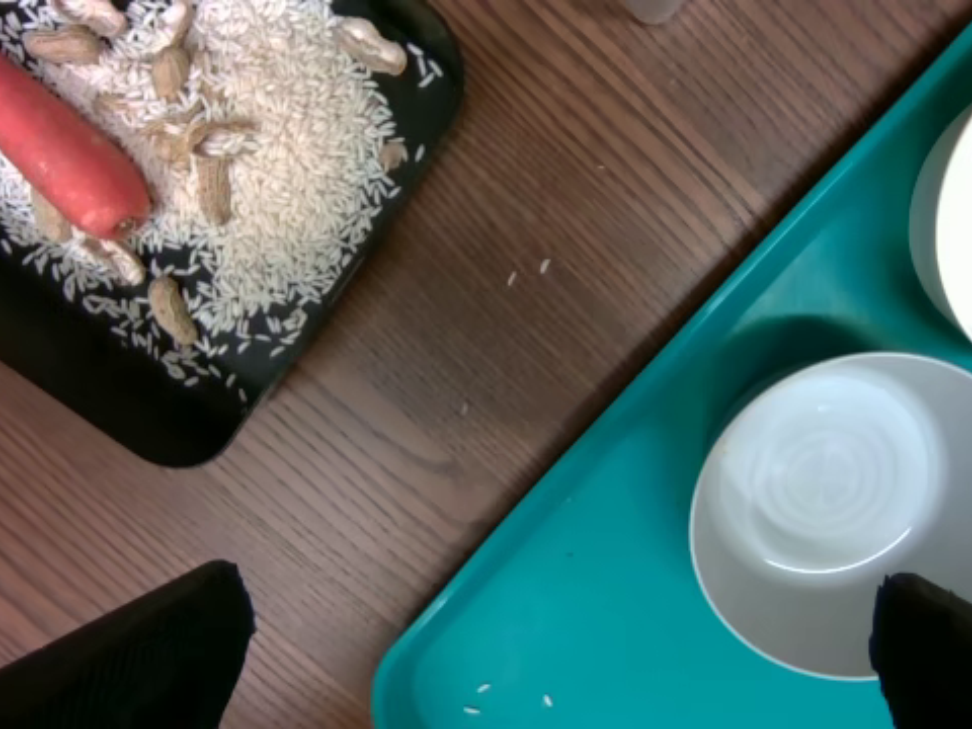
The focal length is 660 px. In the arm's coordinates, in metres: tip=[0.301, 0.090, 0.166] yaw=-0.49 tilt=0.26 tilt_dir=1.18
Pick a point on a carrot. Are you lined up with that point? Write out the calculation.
Carrot: at (35, 124)
Going straight down, the gripper lands at: (572, 363)
Gap right in the image ~ -0.188 m
Gap up in the image ~ 0.087 m
Image right, in the arm's axes = (cos(yaw), sin(yaw)) = (cos(-0.49), sin(-0.49)) = (0.882, -0.471)
Image up, in the arm's axes = (-sin(yaw), cos(yaw)) = (0.471, 0.882)
Move = gap right * image right + gap up * image up = -0.188 * (0.882, -0.471) + 0.087 * (0.471, 0.882) = (-0.125, 0.165) m
New position = tip + move = (0.301, 0.090) + (-0.125, 0.165) = (0.176, 0.255) m
Distance to move = sqrt((-0.125)**2 + 0.165**2) = 0.207 m
Lined up (within 0.02 m)? 0.207 >= 0.02, so no
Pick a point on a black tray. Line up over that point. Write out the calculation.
Black tray: at (154, 406)
Going straight down, the gripper lands at: (572, 363)
Gap right in the image ~ -0.167 m
Gap up in the image ~ -0.018 m
Image right, in the arm's axes = (cos(yaw), sin(yaw)) = (cos(-0.49), sin(-0.49)) = (0.882, -0.471)
Image up, in the arm's axes = (-sin(yaw), cos(yaw)) = (0.471, 0.882)
Move = gap right * image right + gap up * image up = -0.167 * (0.882, -0.471) + (-0.018) * (0.471, 0.882) = (-0.156, 0.063) m
New position = tip + move = (0.301, 0.090) + (-0.156, 0.063) = (0.145, 0.153) m
Distance to move = sqrt((-0.156)**2 + 0.063**2) = 0.168 m
Already lined up (within 0.02 m)? 0.168 >= 0.02, so no
